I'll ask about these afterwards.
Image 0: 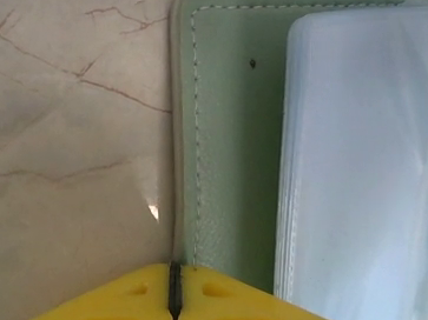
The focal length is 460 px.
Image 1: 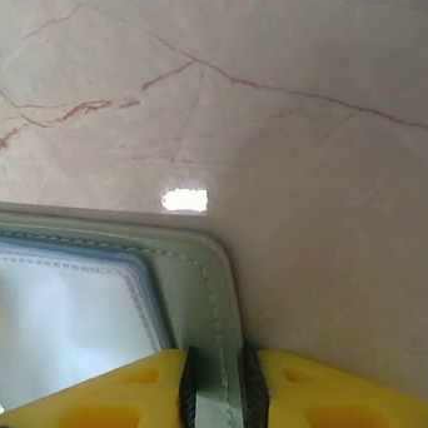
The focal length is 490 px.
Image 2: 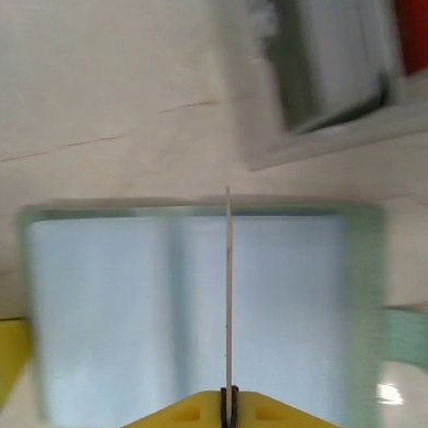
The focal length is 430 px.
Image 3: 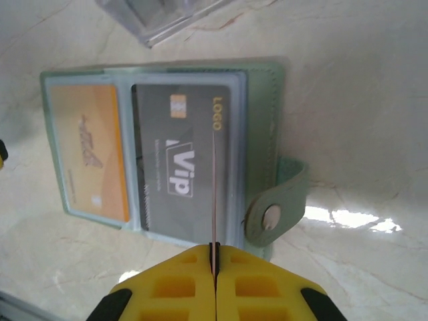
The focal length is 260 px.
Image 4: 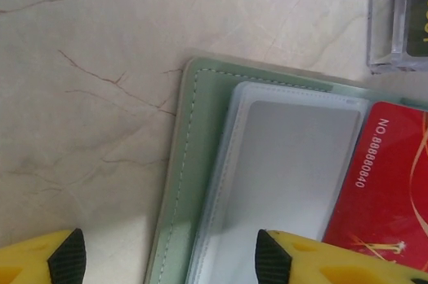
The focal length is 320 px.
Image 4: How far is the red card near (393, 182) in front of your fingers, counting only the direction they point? 2.5 cm.
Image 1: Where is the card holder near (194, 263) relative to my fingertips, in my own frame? Left 0.5 cm, up 2.5 cm, forward 0.1 cm.
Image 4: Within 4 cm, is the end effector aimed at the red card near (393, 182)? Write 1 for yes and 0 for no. 0
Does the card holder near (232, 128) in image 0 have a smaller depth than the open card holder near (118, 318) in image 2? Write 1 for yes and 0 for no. 1
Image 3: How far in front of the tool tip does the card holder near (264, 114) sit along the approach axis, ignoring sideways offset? 5.1 cm.
